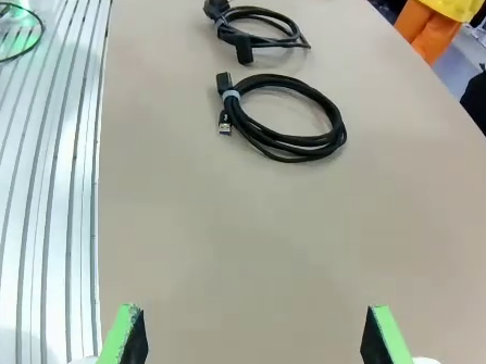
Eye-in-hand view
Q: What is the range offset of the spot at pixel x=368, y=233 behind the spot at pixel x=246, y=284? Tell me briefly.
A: Just about 6.7 centimeters.
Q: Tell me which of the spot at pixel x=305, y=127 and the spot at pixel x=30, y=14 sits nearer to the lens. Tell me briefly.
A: Should be the spot at pixel x=305, y=127.
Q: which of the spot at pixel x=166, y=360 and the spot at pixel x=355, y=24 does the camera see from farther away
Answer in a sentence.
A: The spot at pixel x=355, y=24 is the more distant one.
